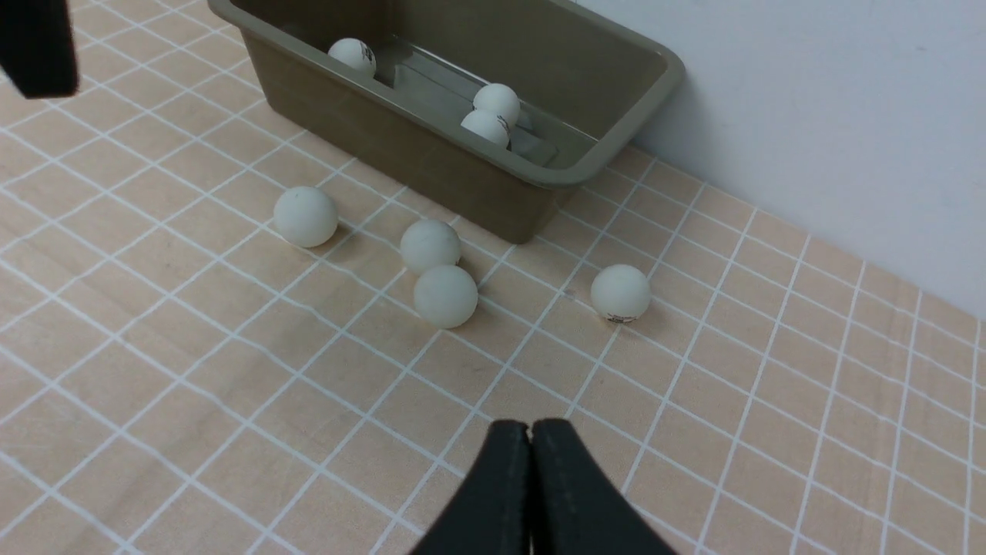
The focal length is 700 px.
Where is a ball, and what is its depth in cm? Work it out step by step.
Position in the image: (306, 214)
Edges: (273, 217), (337, 217)
Span in the image = 337 − 273 = 64 px
Real span ≈ 3.9 cm
Depth = focal length × real span / span in the image = 700 × 3.9 / 64 = 42.7 cm
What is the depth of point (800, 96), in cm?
53.8
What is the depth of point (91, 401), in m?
0.37
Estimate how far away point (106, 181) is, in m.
0.47
